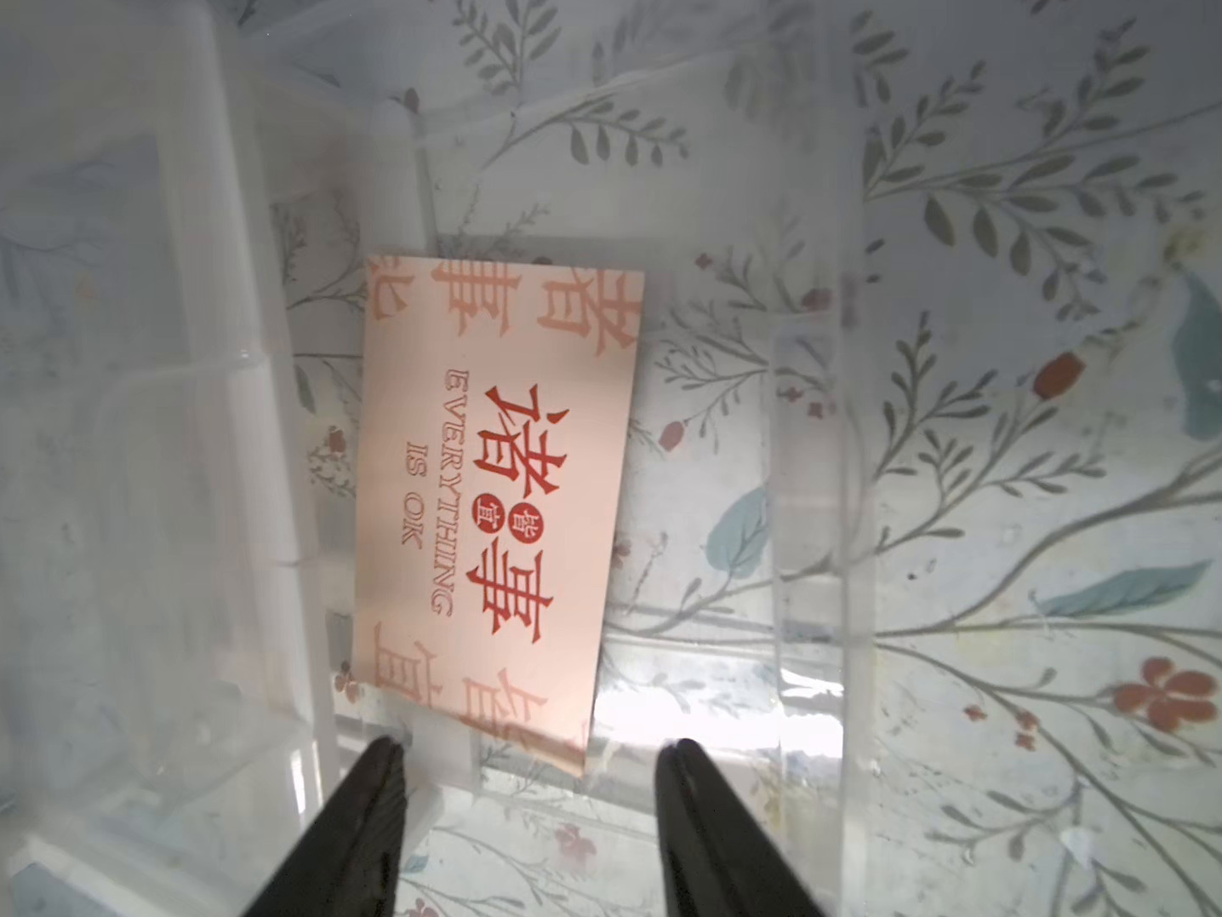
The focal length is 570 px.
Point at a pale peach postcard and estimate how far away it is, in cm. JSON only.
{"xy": [499, 346], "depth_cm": 17.7}
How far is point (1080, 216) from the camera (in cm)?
12.0
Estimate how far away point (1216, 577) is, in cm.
11.8
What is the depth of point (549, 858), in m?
0.202
